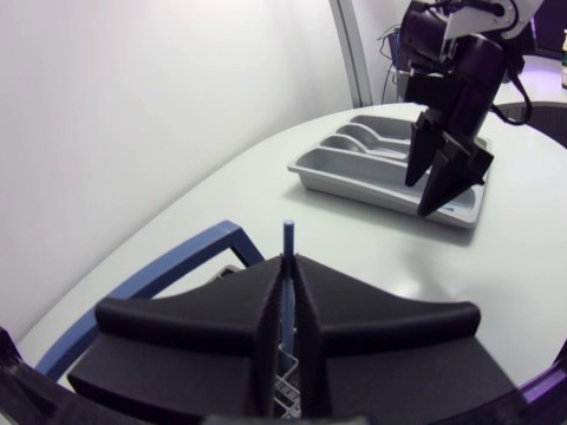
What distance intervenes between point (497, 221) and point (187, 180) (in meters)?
0.725

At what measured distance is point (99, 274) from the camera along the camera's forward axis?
1.660 ft

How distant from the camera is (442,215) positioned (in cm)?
33.3

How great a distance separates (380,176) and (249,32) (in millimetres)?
631

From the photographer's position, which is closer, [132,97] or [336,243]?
[336,243]

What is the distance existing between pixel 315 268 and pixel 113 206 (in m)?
0.640

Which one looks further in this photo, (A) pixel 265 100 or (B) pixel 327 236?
(A) pixel 265 100

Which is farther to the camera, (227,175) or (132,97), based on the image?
(227,175)

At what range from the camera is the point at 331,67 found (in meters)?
1.049

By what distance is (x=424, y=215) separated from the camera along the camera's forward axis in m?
0.254

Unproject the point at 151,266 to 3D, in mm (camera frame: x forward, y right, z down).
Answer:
(131, -71, 30)

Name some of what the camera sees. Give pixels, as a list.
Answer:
- blue stick (288, 240)

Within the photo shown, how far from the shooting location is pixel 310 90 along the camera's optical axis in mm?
987

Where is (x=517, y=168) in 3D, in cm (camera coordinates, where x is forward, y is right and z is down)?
(38.4, 47.7, -7.9)

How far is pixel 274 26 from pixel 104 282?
0.929 meters

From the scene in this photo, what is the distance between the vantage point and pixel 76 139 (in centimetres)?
45.0

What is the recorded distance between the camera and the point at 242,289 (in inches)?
2.58

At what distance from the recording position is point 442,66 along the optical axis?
0.213 metres
